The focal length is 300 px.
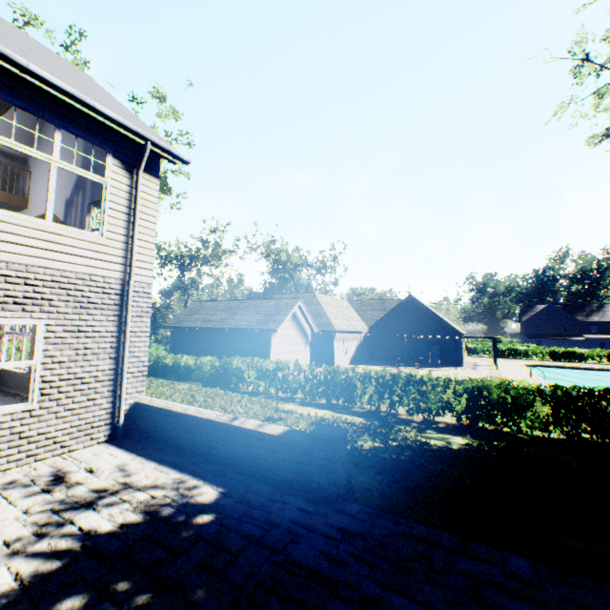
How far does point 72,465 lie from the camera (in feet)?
17.7

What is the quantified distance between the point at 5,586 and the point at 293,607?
9.02ft

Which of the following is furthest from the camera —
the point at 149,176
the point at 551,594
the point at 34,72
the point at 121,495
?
the point at 149,176

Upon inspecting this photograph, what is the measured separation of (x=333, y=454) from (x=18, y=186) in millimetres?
15598

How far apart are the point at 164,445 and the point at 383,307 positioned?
3656 centimetres

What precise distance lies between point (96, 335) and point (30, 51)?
6.43m

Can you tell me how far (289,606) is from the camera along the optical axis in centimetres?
277

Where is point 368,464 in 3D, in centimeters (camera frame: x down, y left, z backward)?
(319, -127, -609)

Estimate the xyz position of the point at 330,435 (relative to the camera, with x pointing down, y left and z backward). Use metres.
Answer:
(1.93, -0.37, -4.52)

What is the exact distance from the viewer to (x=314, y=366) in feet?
49.3

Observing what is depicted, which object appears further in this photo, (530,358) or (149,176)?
(530,358)

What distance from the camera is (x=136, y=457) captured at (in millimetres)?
5781

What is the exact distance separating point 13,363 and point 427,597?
6840 mm

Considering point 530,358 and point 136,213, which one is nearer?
point 136,213

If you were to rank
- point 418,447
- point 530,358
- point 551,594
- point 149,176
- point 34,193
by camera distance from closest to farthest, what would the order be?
point 551,594, point 149,176, point 418,447, point 34,193, point 530,358

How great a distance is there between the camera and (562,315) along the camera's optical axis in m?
70.9

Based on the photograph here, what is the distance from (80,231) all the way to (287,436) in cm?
574

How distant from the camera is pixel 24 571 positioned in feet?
10.1

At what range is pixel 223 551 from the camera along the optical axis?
3.44 meters

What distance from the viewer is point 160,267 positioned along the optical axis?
3978cm

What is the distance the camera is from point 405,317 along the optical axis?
35.3 metres

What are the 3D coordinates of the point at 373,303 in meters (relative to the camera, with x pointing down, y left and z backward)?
(-0.20, -9.36, -41.88)

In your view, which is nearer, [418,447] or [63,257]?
[63,257]
